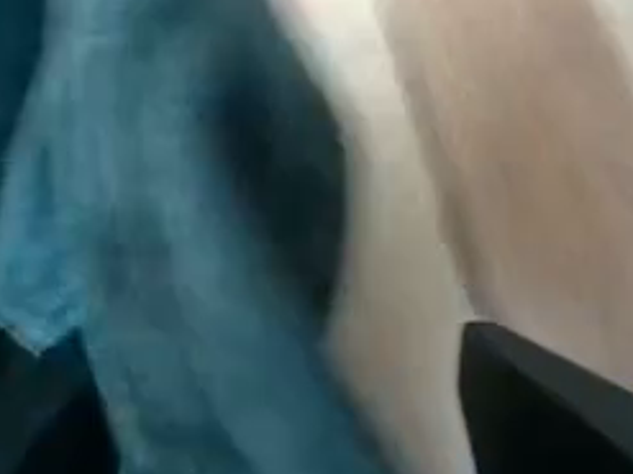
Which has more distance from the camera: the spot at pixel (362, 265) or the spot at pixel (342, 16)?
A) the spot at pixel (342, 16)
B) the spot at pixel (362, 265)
A) the spot at pixel (342, 16)
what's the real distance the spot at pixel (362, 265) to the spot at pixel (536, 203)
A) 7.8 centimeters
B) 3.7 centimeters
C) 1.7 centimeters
B) 3.7 centimeters
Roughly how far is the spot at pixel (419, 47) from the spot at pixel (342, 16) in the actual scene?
2.2 centimeters.
